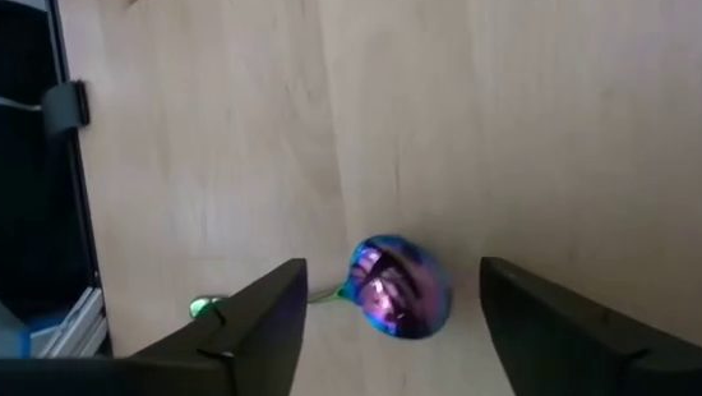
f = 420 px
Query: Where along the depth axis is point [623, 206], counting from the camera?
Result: 88 millimeters
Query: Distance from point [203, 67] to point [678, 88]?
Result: 151 millimeters
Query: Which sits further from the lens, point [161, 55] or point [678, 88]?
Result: point [161, 55]
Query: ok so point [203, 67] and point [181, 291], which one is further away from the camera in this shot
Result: point [181, 291]
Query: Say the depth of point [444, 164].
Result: 110 millimeters
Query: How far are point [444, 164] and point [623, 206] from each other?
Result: 42 millimeters
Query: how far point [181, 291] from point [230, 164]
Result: 75 millimeters
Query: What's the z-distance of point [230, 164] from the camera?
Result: 162 millimeters
